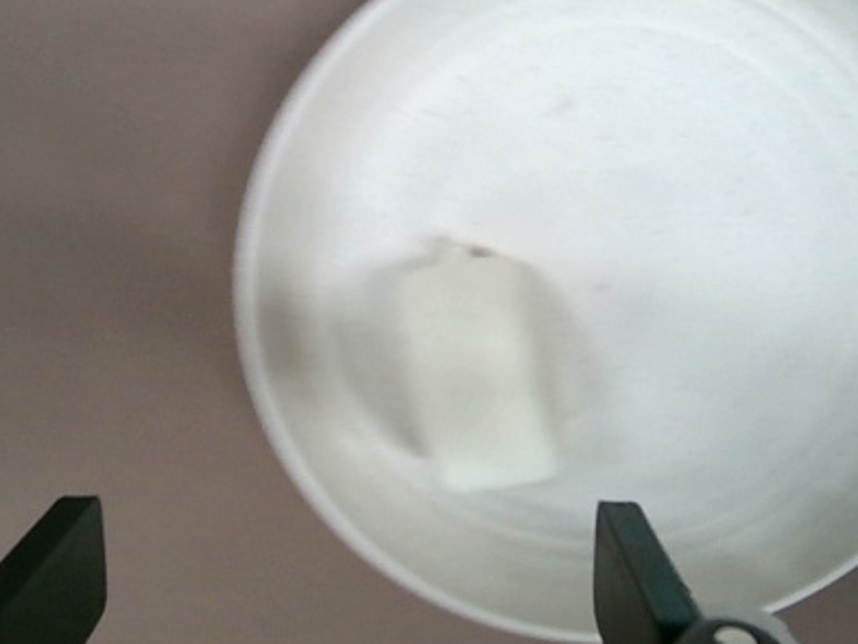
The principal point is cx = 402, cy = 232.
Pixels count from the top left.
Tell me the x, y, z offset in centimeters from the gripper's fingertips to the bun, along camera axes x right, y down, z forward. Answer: (3.1, -2.0, 7.8)
